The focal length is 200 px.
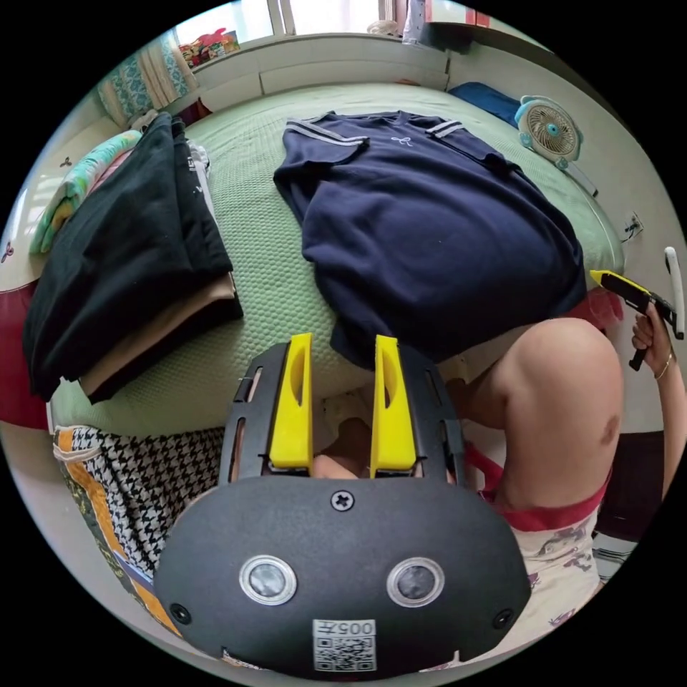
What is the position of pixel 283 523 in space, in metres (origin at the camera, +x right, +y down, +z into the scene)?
(-0.018, 0.048, 0.041)

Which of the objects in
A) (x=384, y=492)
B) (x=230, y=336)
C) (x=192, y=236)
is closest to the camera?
(x=384, y=492)

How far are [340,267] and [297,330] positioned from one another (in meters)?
0.09

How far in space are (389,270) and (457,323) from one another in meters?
0.12

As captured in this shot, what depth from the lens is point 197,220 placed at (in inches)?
6.77

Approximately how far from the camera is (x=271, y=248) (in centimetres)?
25.2

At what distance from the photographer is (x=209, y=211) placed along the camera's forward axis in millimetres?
195

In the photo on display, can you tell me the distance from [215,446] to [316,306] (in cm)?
60.6

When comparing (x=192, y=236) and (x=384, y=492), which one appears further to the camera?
(x=192, y=236)

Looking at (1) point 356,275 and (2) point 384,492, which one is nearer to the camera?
(2) point 384,492

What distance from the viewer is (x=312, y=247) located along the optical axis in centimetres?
23.5

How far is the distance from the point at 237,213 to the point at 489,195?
1.491 feet

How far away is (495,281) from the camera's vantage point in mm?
241

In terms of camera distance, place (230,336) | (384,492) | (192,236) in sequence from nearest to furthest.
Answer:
(384,492)
(192,236)
(230,336)

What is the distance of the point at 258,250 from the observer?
25.1 centimetres

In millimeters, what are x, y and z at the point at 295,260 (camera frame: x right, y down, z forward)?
(-70, -120, 252)

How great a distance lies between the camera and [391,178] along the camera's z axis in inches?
10.28

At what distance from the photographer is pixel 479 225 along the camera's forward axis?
0.783 ft

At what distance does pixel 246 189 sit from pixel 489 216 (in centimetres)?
42.3

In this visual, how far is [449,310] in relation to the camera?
0.24 metres

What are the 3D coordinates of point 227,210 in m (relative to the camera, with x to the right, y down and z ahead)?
(-0.206, -0.236, 0.258)

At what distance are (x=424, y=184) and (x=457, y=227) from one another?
0.10 metres
